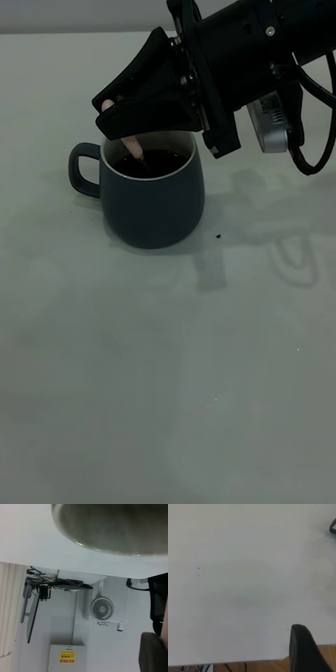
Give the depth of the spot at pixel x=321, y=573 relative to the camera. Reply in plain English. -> The depth is 21.6in.
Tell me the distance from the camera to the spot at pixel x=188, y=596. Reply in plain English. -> The camera is 20.3in from the spot at pixel x=188, y=596.
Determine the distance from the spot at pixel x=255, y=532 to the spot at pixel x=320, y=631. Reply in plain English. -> The distance is about 12.4in.
